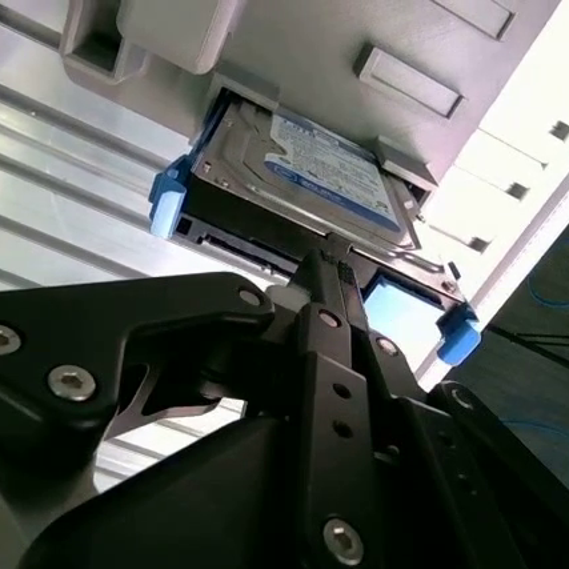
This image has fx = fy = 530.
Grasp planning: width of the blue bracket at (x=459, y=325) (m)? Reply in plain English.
I'd say 0.018 m.
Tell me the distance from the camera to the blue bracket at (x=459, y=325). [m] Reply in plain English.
0.180 m.
